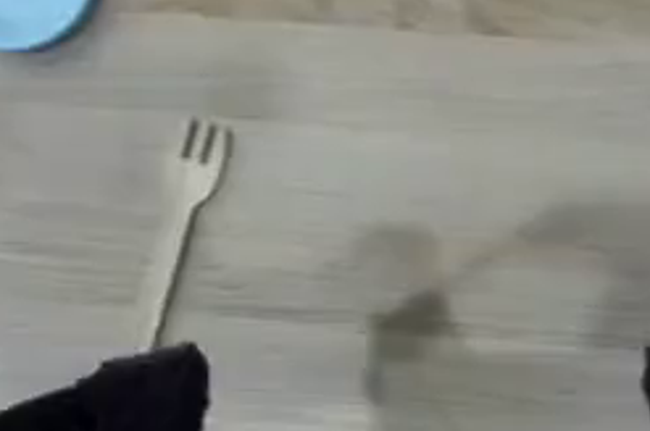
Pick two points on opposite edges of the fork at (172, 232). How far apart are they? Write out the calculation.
Real span ~ 10.2 cm
Edge pixels: (139, 334), (210, 122)
Span in the image = sqrt((210 - 139)**2 + (334 - 122)**2) = 224 px
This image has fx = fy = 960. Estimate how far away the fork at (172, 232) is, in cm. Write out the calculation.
Distance = focal length * real span / span in the image = 960 * 10.2 / 224 = 43.7 cm
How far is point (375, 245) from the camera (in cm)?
43.6
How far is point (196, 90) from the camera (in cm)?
43.9
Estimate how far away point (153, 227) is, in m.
0.442
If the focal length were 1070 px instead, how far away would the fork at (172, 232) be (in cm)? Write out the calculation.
Distance = focal length * real span / span in the image = 1070 * 10.2 / 224 = 48.7 cm
